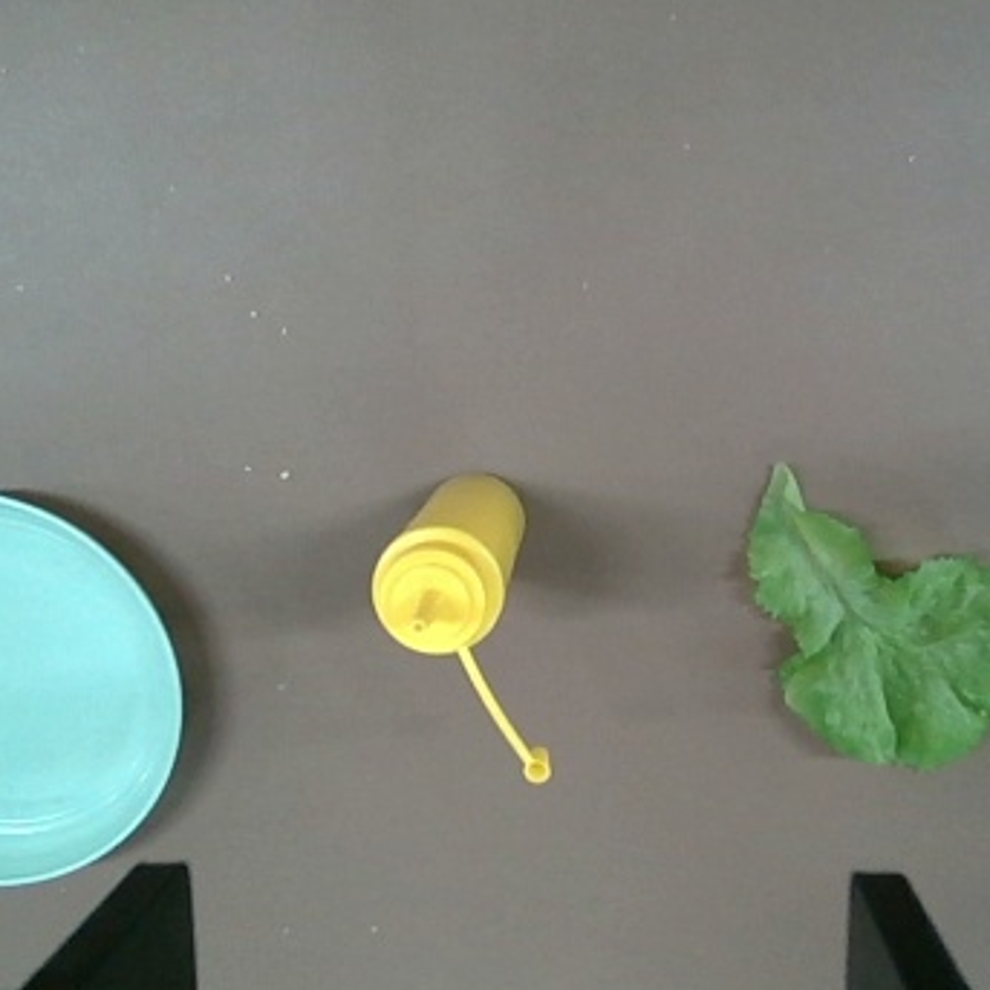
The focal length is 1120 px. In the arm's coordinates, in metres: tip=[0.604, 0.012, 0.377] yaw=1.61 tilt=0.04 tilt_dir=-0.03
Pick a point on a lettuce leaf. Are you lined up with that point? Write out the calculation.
Lettuce leaf: at (901, 673)
Where the gripper would land: (576, 494)
Error right in the picture ≈ 0.158 m
Error up in the picture ≈ -0.091 m
Picture right, in the arm's axes = (cos(yaw), sin(yaw)) = (cos(1.61), sin(1.61)) = (-0.039, 0.999)
Picture up, in the arm's axes = (-sin(yaw), cos(yaw)) = (-0.999, -0.039)
Move = error right · picture right + error up · picture up = 0.158 · (-0.039, 0.999) + (-0.091) · (-0.999, -0.039) = (0.085, 0.161) m
Goal = tip + move = (0.604, 0.012) + (0.085, 0.161) = (0.689, 0.173) m
Distance to move = √(0.085² + 0.161²) = 0.182 m
Lined up (within 0.02 m)? 0.182 ≥ 0.02, so no
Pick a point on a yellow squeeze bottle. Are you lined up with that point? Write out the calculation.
Yellow squeeze bottle: at (440, 578)
Where the gripper would land: (576, 494)
Error right in the picture ≈ -0.045 m
Error up in the picture ≈ -0.006 m
Picture right, in the arm's axes = (cos(yaw), sin(yaw)) = (cos(1.61), sin(1.61)) = (-0.039, 0.999)
Picture up, in the arm's axes = (-sin(yaw), cos(yaw)) = (-0.999, -0.039)
Move = error right · picture right + error up · picture up = -0.045 · (-0.039, 0.999) + (-0.006) · (-0.999, -0.039) = (0.008, -0.045) m
Goal = tip + move = (0.604, 0.012) + (0.008, -0.045) = (0.612, -0.033) m
Distance to move = √(0.008² + (-0.045)²) = 0.046 m
Lined up (within 0.02 m)? 0.046 ≥ 0.02, so no
